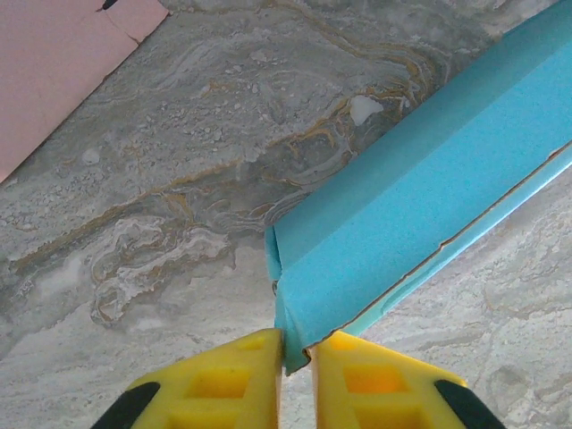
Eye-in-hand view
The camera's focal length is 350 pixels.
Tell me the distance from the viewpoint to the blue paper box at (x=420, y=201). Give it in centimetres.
10.4

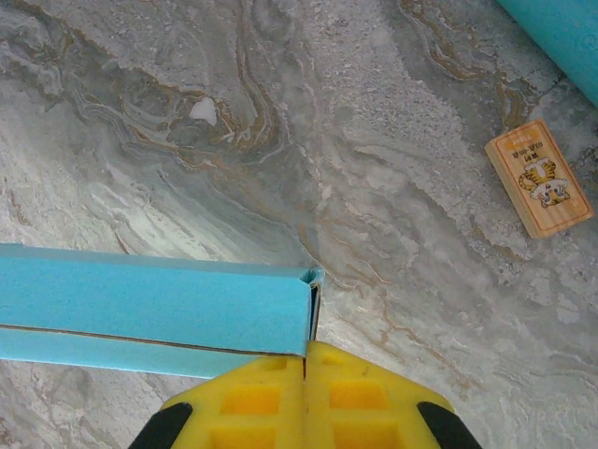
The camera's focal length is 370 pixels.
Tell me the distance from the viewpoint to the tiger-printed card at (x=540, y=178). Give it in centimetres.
19.6

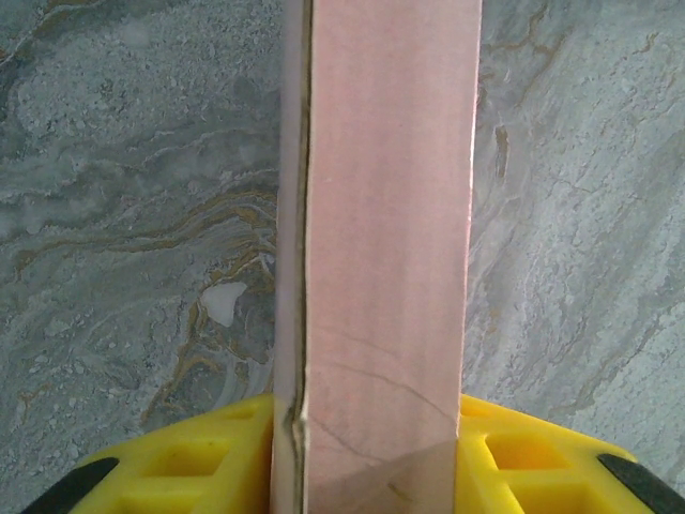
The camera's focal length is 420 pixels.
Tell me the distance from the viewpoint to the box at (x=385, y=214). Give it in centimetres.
6.3

